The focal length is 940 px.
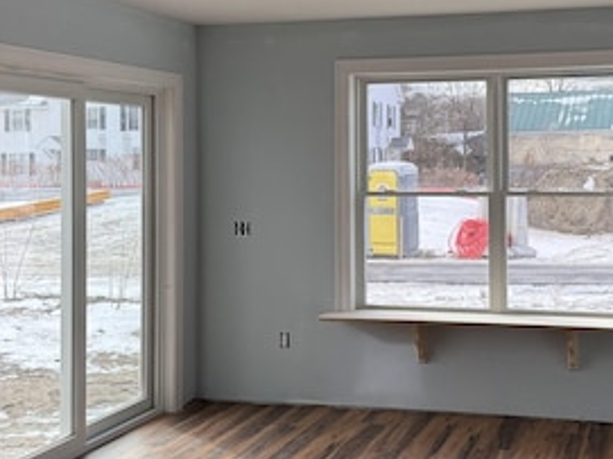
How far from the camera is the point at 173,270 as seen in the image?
5835 millimetres

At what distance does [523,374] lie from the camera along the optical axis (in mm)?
5471

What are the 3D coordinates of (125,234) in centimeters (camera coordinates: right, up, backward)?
(-103, -2, -557)

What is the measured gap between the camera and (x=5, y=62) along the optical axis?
14.3 feet

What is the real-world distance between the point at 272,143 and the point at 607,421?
262cm

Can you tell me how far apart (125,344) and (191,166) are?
1.17 meters

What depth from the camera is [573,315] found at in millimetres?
5375

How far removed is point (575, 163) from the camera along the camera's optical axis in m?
5.39

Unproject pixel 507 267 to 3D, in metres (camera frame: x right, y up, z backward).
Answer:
(1.21, -0.23, -5.57)

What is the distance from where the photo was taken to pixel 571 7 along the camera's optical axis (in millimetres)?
5178

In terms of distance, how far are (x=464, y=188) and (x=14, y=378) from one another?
8.84 ft

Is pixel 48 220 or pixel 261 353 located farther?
pixel 261 353

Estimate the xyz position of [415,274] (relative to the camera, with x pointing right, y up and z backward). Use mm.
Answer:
(676, -276, -5785)

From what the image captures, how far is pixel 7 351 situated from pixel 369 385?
219 centimetres

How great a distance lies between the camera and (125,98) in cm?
549

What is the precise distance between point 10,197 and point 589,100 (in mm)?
3188

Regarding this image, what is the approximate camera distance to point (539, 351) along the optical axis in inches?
213

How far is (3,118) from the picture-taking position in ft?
14.8

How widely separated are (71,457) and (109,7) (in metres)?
2.36

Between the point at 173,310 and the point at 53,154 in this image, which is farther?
the point at 173,310
